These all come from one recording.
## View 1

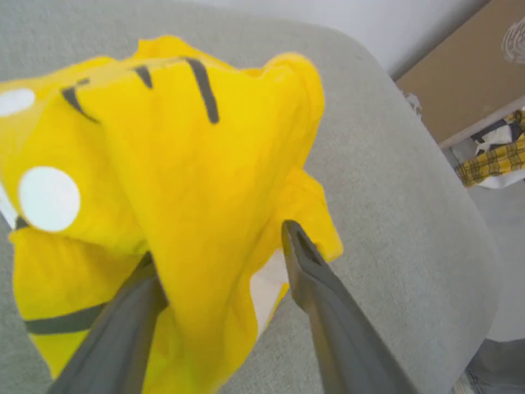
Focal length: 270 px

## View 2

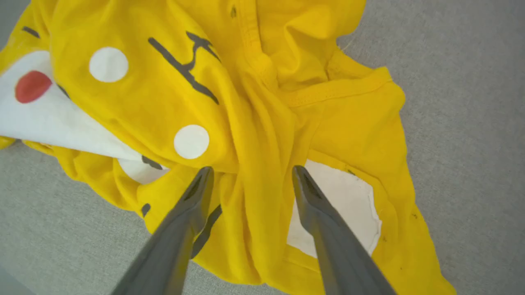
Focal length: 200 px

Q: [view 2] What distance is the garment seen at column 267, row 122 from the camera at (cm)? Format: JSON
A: {"result_cm": 12.9}
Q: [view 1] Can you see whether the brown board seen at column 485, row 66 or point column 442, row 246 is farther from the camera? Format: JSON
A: {"result": "brown board seen at column 485, row 66"}
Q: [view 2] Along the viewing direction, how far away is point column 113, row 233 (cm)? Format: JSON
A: {"result_cm": 15.9}
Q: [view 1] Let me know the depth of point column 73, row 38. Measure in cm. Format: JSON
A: {"result_cm": 18.7}
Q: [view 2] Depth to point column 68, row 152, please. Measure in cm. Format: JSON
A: {"result_cm": 13.2}
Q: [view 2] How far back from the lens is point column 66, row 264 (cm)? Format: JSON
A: {"result_cm": 16.5}
